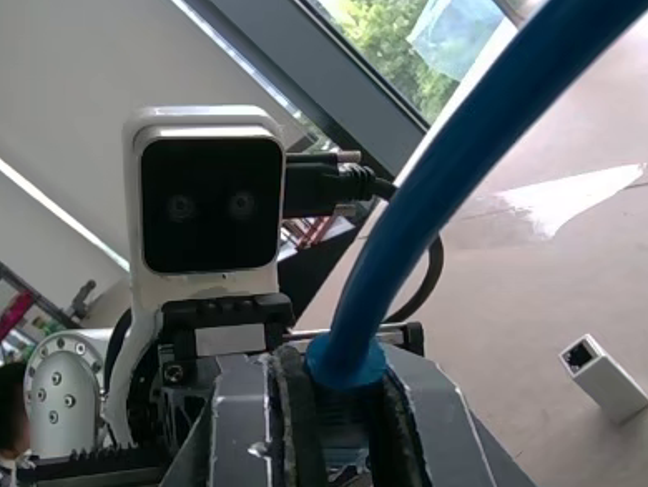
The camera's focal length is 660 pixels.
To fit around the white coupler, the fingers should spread 1.7 cm.
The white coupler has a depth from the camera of 26.6 cm.
